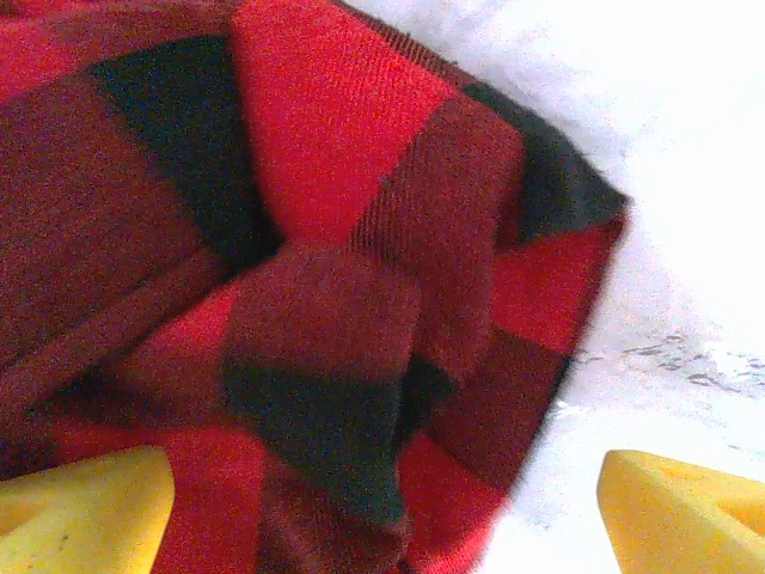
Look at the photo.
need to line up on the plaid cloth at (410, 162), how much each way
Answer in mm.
Right by 4 millimeters / up by 58 millimeters.
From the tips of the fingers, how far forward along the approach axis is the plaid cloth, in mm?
Approximately 12 millimeters.
